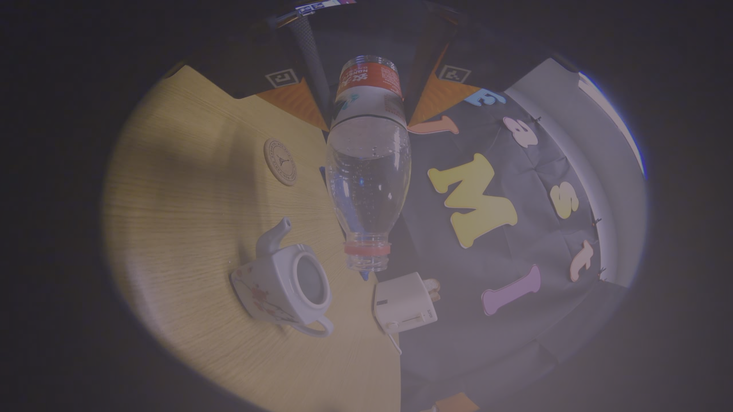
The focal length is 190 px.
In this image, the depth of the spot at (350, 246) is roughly 106 mm.
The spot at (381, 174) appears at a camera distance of 101 mm.
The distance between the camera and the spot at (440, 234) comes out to 592 mm.
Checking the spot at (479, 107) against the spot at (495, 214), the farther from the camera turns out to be the spot at (479, 107).
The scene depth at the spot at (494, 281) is 537 mm.
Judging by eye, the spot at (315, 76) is 73 mm from the camera.
